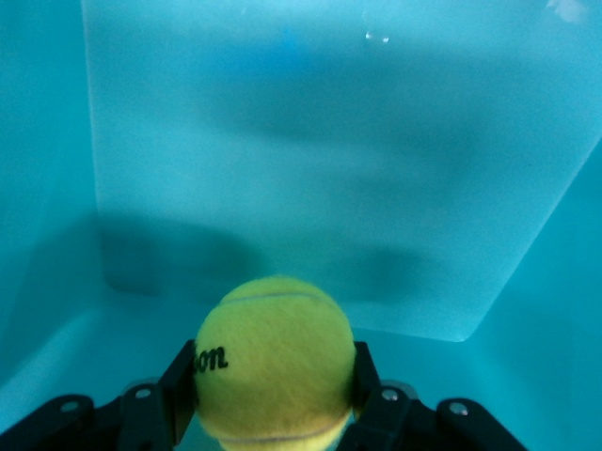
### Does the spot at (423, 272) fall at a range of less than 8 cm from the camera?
no

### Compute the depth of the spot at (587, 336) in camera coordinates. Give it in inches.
5.9 in

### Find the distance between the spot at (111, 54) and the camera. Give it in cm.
14.0 cm

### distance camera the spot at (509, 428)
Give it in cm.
18.3 cm

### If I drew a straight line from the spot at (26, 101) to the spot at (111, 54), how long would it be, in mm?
38 mm

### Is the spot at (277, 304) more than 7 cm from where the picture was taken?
yes

